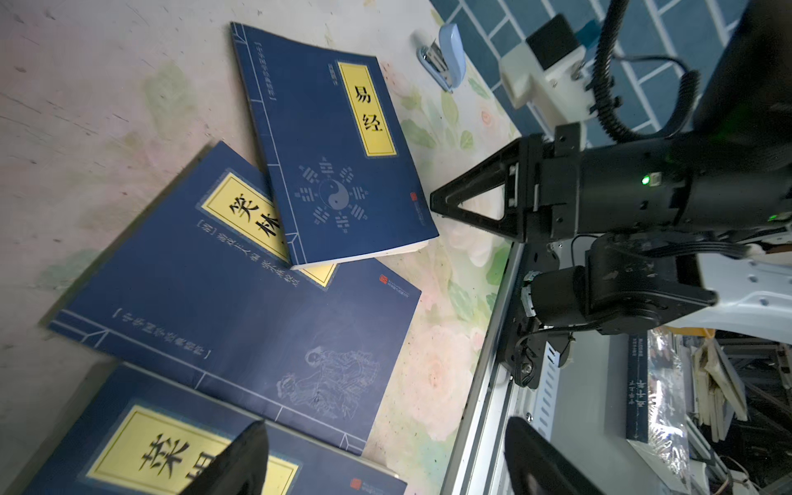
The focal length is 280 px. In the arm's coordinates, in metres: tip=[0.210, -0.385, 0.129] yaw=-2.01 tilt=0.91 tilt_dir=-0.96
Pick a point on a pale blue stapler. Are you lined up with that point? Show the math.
Pale blue stapler: at (444, 56)
Spot straight below the gripper: (292, 398)
Error right in the picture ≈ 0.139 m
Error up in the picture ≈ 0.344 m
Picture right, in the arm's axes = (cos(yaw), sin(yaw)) = (cos(-2.01), sin(-2.01)) = (-0.425, -0.905)
Picture up, in the arm's axes = (-sin(yaw), cos(yaw)) = (0.905, -0.425)
Move = error right · picture right + error up · picture up = 0.139 · (-0.425, -0.905) + 0.344 · (0.905, -0.425) = (0.252, -0.272) m
New position = tip + move = (0.210, -0.385) + (0.252, -0.272) = (0.462, -0.657) m
Distance to move = √(0.252² + (-0.272)²) = 0.371 m
Lined up (within 0.02 m)? 0.371 ≥ 0.02, so no
